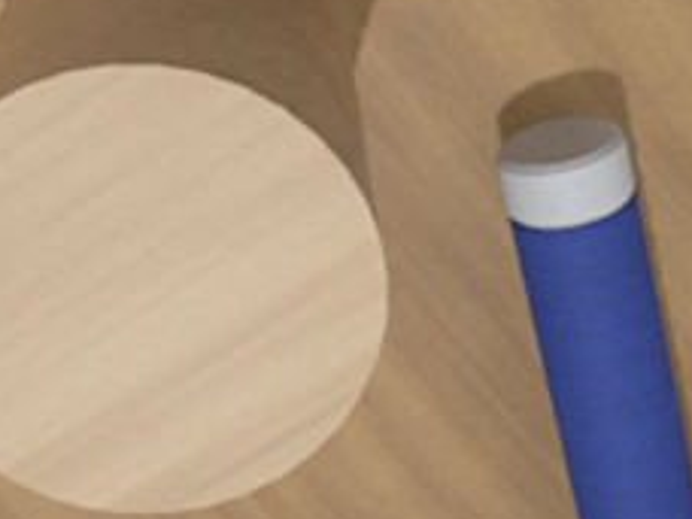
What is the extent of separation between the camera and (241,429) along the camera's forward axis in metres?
0.179

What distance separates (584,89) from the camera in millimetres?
246

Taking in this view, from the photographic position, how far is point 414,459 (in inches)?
10.63

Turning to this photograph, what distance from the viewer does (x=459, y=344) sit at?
0.860ft

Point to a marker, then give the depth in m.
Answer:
(608,374), 0.245 m

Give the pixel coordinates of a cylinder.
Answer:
(150,217)

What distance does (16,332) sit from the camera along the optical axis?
0.173m

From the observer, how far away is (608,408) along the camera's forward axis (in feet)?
0.811
